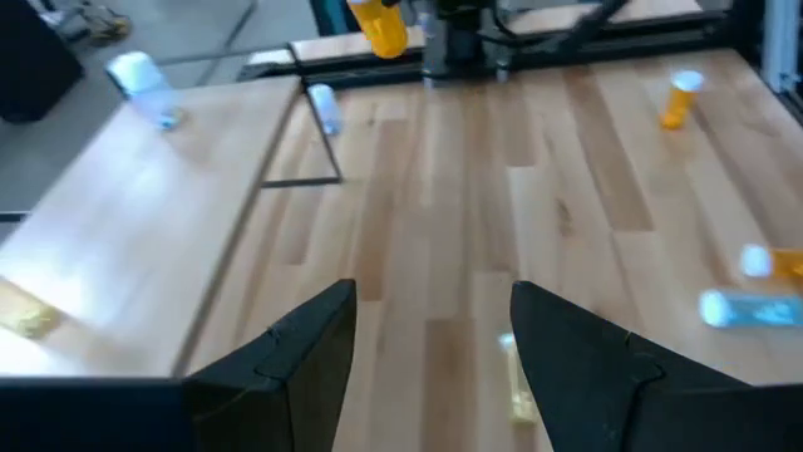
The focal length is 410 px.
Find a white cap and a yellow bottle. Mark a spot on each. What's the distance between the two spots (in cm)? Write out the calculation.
White cap: pixel (757, 258), depth ~ 33.0 cm
Yellow bottle: pixel (686, 80), depth ~ 42.6 cm
Offset across the image ~ 18.1 cm
Depth offset = 42.6 - 33.0 = 9.6 cm
Total distance = sqrt(offset across the image**2 + depth offset**2) = sqrt(18.1**2 + 9.6**2) = 20.5 cm
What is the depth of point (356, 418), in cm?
32.6
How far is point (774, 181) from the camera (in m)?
0.397
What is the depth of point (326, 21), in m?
1.939
